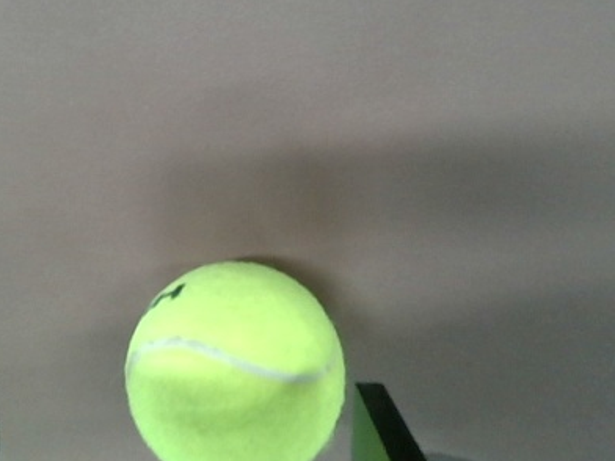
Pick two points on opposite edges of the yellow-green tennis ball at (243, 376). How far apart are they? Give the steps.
Real size ≈ 5.5 cm
Endpoints: (126, 376), (344, 376)
Size in pixels = 344 - 126 = 218 px
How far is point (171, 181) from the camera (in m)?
0.204
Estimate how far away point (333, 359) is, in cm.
15.2
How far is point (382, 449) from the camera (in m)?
0.119
